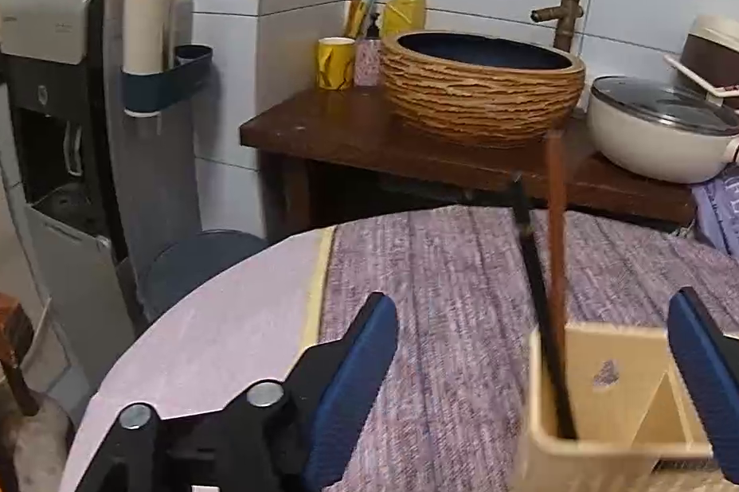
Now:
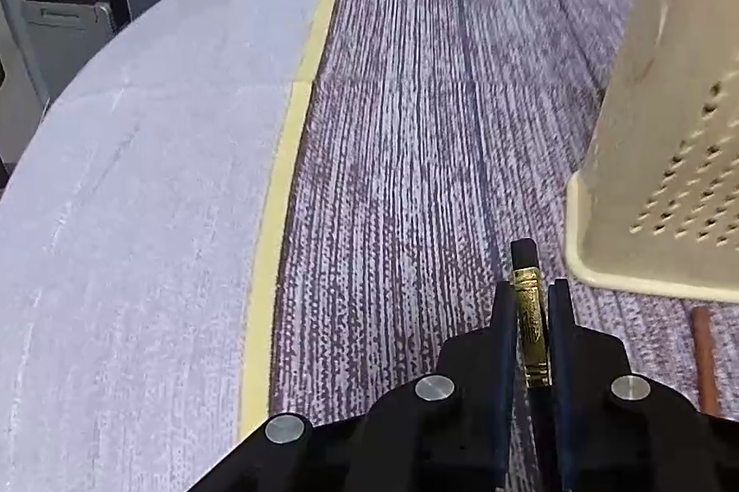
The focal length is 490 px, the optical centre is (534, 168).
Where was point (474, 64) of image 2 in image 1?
[429, 403]
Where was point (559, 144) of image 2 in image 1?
[495, 471]
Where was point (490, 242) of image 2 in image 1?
out of view
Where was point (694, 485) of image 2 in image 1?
on the gripper
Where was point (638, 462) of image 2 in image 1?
on the gripper
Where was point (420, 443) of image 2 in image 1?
on the gripper
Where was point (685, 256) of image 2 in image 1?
out of view
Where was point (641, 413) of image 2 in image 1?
on the gripper
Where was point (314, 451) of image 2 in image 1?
on the gripper
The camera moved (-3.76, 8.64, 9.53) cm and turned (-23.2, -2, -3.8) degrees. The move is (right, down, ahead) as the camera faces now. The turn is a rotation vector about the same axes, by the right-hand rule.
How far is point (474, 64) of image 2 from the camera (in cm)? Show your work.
In image 1: (429, 403)
Lens distortion: too large to triangulate
Depth by eye ~ 27.9 cm
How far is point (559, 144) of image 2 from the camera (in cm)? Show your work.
In image 1: (495, 471)
Lens distortion: too large to triangulate
Depth by eye ~ 24.7 cm
